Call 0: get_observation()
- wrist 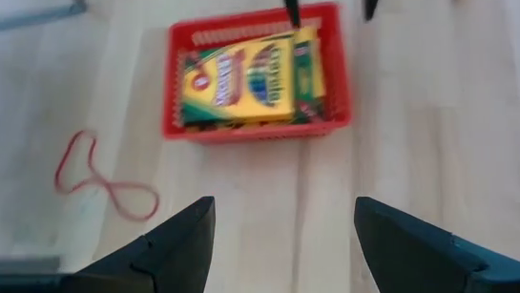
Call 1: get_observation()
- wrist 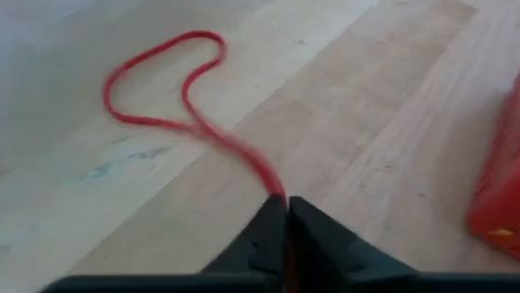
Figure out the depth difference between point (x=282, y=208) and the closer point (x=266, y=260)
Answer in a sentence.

The distance from the camera to point (x=282, y=208) minus the distance to point (x=266, y=260) comes out to 3.1 cm.

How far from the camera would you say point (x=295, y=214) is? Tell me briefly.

The scene depth at point (x=295, y=214) is 9.0 cm.

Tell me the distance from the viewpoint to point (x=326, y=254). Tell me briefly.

By my estimate, point (x=326, y=254) is 6.5 cm from the camera.

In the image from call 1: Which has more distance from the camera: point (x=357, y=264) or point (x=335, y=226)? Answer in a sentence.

Between point (x=335, y=226) and point (x=357, y=264), the greater distance from the camera belongs to point (x=335, y=226).

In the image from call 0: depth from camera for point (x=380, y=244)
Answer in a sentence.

The estimated depth of point (x=380, y=244) from the camera is 8.8 cm.

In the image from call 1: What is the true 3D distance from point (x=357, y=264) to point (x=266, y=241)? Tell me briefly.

As the crow flies, point (x=357, y=264) to point (x=266, y=241) is 2.1 cm.

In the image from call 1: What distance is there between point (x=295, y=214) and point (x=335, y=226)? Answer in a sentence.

The actual distance between point (x=295, y=214) and point (x=335, y=226) is close to 1.3 cm.

